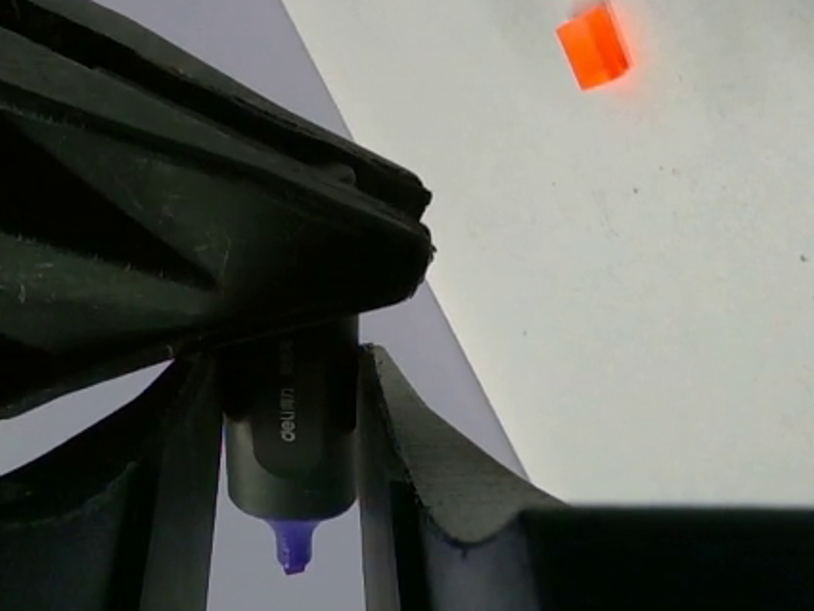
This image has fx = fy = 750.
1. The orange cap at x=588, y=37 doesn't move. Which way, right or left, does the purple cap at x=295, y=533 need to travel in the image to reach it?
Right
2. To head to the purple cap at x=295, y=533, should the orange cap at x=588, y=37 move down or up in the image?
Down
3. The orange cap at x=588, y=37 is staying where it is; to get the purple cap at x=295, y=533 there, must it go farther from the camera or closer to it?
Farther
4. Is the gripper opening of 1 cm wide enough to fit around the orange cap at x=588, y=37? Yes or no?
No
